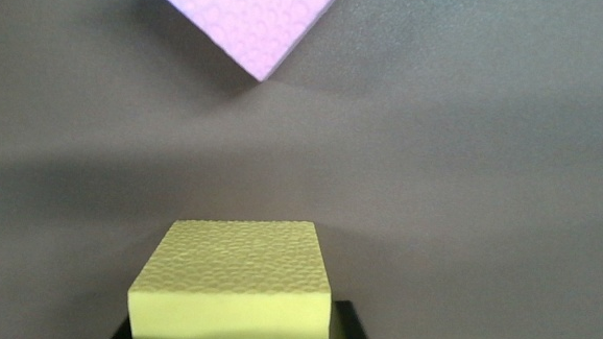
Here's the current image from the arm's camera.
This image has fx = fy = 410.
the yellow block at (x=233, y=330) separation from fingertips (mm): 53
